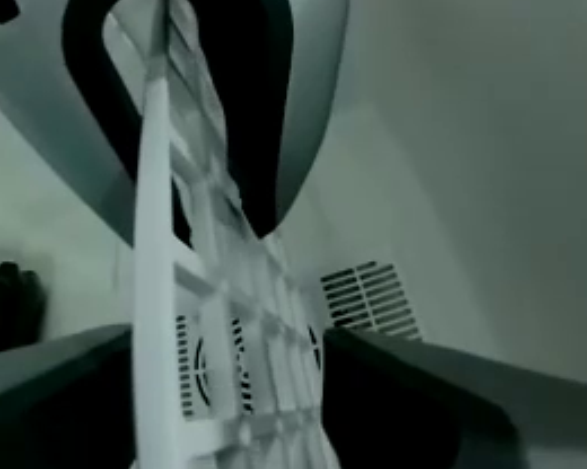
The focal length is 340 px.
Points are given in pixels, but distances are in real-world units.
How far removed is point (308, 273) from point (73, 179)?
180mm

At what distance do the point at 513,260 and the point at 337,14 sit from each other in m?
0.145

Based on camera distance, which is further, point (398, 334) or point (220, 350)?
point (398, 334)

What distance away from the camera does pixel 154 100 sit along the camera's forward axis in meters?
0.080

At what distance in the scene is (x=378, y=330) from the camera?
0.210m

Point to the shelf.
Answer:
(197, 339)

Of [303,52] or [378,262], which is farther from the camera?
[378,262]

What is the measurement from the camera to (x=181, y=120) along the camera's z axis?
0.294 feet

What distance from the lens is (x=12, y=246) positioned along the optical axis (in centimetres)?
28.5

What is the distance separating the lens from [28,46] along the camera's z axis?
50 millimetres

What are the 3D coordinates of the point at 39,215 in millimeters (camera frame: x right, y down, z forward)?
(-260, -10, 295)

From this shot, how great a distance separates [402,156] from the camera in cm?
24.5

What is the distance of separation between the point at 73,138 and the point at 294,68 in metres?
0.058

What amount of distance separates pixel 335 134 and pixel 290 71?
7.82 inches

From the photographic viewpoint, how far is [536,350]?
155mm

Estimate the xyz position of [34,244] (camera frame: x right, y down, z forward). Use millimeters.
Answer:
(-266, 21, 297)

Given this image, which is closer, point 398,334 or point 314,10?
point 314,10

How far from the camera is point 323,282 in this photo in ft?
0.755
